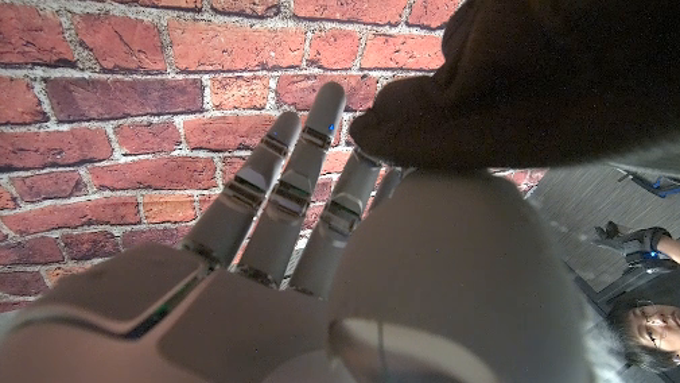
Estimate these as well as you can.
Estimate how far from the lens pixel (428, 47) is. [centimetres] Roughly is fine. Just the number.
Answer:
56
Which one is closer up, pixel (523, 174) or pixel (276, 68)?
Answer:
pixel (276, 68)
does pixel (304, 146) exceed 8cm in distance from the camera
Yes or no?
Answer:
Yes
Where along the depth axis is pixel (167, 86), counting from the camera in centimetres? Roughly is fine. Just the number.
Answer:
43
Is pixel (498, 207) less than 12cm out from the lens? Yes or no?
Answer:
Yes
